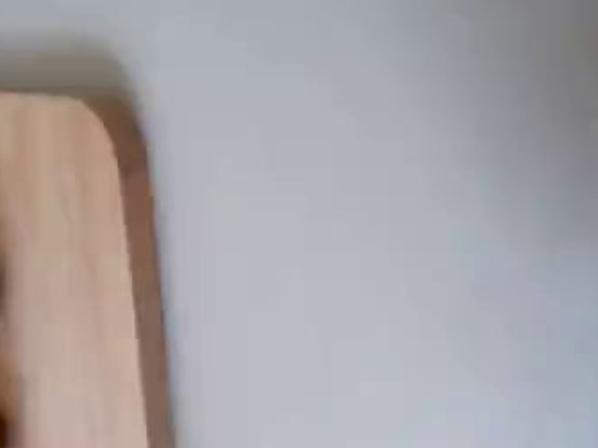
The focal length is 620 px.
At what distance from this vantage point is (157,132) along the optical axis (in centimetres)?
15.8

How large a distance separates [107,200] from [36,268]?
0.145ft

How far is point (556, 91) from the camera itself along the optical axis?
0.367 ft

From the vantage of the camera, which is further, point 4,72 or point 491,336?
point 4,72

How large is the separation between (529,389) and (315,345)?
0.156 feet

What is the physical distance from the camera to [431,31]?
0.120m

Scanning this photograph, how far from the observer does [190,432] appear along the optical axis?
177mm

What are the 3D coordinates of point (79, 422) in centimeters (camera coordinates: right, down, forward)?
(-7.2, 6.5, 19.3)

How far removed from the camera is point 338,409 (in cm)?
14.7

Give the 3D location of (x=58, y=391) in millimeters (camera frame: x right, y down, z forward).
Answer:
(-80, 55, 195)

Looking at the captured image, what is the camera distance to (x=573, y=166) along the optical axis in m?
0.113

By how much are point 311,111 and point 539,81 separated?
44 mm

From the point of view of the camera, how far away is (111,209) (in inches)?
6.33

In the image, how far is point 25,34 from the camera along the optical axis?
0.572 ft

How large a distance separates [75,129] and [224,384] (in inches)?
3.08

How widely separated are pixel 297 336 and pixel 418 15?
7.4 centimetres

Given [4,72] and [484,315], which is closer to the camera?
[484,315]

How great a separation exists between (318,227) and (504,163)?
0.041 meters

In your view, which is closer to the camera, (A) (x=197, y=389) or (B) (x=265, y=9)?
(B) (x=265, y=9)

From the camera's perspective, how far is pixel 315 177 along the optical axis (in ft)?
0.449

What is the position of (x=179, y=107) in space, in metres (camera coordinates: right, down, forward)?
(-0.029, -0.028, 0.153)
